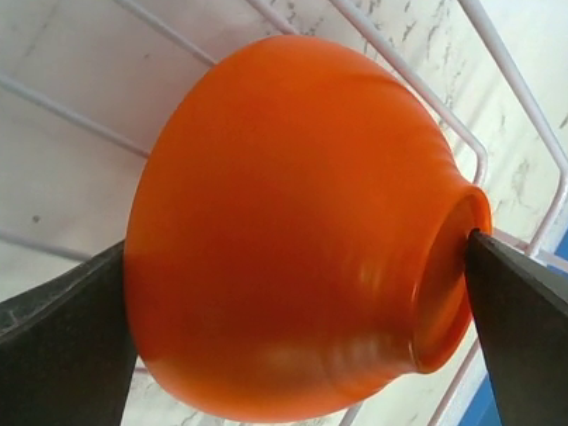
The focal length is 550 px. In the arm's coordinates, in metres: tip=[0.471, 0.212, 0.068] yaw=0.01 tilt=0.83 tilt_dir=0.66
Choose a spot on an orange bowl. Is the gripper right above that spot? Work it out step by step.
Orange bowl: pixel (288, 213)
Where the gripper would land: (306, 248)
Gap right in the picture ≈ -0.019 m
Gap up in the picture ≈ 0.024 m
Picture right, in the arm's axes = (cos(yaw), sin(yaw)) = (cos(0.01), sin(0.01)) = (1.000, 0.010)
Picture up, in the arm's axes = (-sin(yaw), cos(yaw)) = (-0.010, 1.000)
Move = gap right · picture right + gap up · picture up = -0.019 · (1.000, 0.010) + 0.024 · (-0.010, 1.000) = (-0.019, 0.024) m
Goal = tip + move = (0.471, 0.212) + (-0.019, 0.024) = (0.452, 0.236) m
Length of the move = √((-0.019)² + 0.024²) = 0.031 m
Lined up (within 0.02 m)? 0.031 ≥ 0.02, so no
